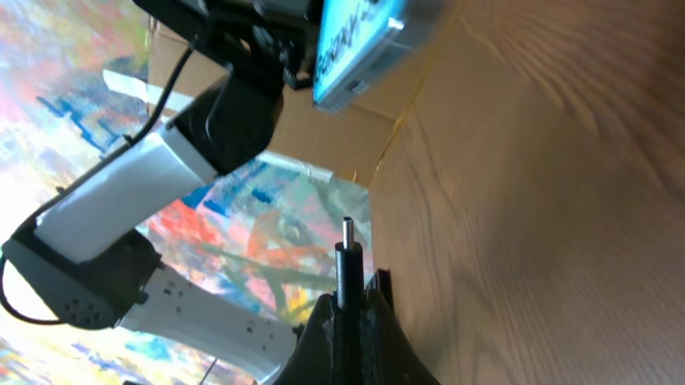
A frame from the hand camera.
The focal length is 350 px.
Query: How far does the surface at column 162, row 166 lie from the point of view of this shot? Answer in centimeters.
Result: 26.3 cm.
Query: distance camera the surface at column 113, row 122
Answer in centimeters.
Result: 91.4 cm.
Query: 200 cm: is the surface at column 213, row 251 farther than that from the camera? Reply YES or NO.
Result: NO.
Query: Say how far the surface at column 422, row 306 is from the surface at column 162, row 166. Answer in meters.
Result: 0.385 m.
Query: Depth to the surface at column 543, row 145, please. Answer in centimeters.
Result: 35.5 cm.
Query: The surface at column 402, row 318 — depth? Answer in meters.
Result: 0.534 m.
